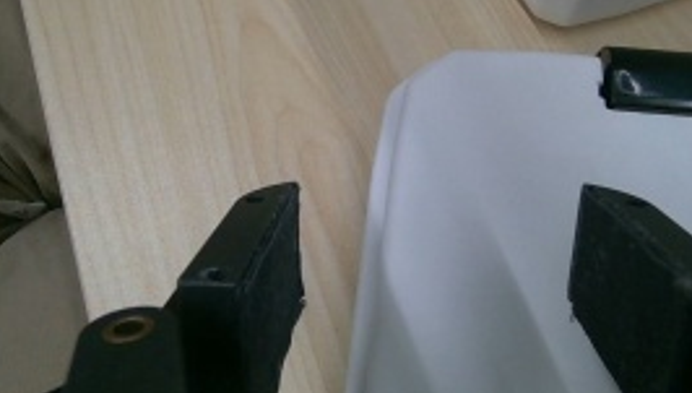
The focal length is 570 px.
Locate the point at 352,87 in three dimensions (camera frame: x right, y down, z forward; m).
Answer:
(0.002, -0.035, 0.181)

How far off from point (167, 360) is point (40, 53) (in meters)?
0.168

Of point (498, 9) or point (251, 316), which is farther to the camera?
point (498, 9)

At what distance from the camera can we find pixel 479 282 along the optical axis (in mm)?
135

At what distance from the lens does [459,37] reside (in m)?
0.185

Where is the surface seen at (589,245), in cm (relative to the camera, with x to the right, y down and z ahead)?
(4.1, 0.8, 9.2)

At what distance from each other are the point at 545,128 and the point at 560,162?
0.040 feet

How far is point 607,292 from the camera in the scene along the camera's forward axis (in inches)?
3.38

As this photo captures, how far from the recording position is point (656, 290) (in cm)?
7.2

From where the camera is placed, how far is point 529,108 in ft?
0.484

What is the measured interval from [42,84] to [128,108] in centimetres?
3.2

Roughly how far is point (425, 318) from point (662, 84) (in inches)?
3.43

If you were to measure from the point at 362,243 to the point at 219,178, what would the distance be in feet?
0.158

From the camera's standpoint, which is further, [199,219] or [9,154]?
[9,154]

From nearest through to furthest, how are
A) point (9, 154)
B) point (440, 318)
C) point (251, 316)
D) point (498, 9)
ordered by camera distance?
point (251, 316) < point (440, 318) < point (498, 9) < point (9, 154)

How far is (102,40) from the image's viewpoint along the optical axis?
0.194 meters

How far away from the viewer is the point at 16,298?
265mm

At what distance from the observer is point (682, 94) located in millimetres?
141

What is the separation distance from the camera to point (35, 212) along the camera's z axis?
0.331 meters

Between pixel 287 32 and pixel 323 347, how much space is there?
0.104 m

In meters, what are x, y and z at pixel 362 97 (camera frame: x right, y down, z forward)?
(0.006, -0.032, 0.179)

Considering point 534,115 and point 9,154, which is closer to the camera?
point 534,115

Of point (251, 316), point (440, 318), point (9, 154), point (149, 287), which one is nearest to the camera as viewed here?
point (251, 316)
